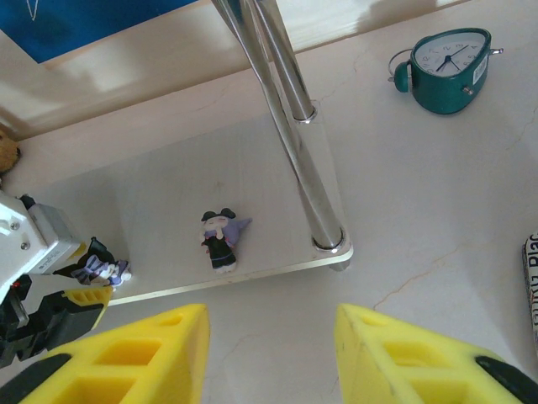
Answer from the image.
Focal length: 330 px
Prompt: Looking at the gripper, is the teal alarm clock off to its left or its right?
Response: I'm going with right.

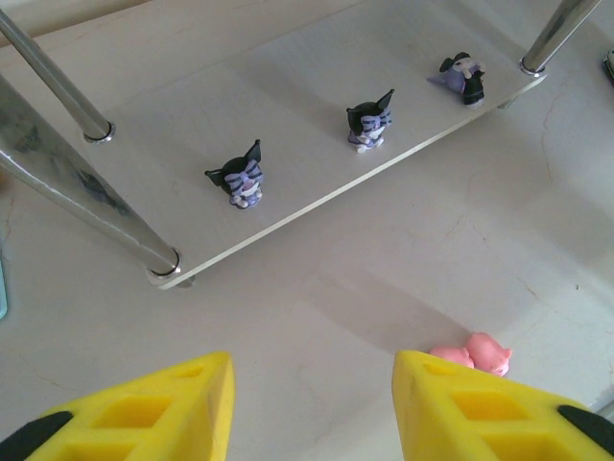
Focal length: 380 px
Prompt: Looking at the gripper, is the pink pig at (491,359) off to its left or its right?
Response: I'm going with right.

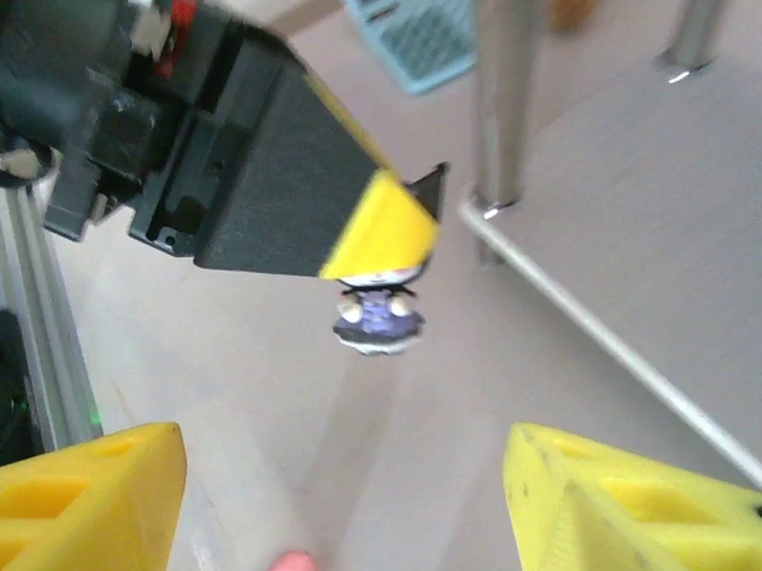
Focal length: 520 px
Prompt: Looking at the gripper, is the metal leg at (690,53) off to its left or its right?
Response: I'm going with right.

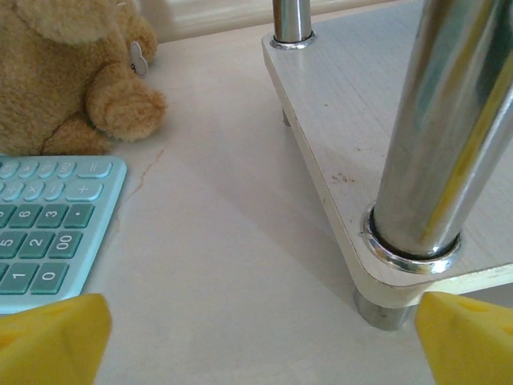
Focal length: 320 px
Prompt: Looking at the gripper, is the light blue calculator off to its left or its right?
Response: I'm going with left.

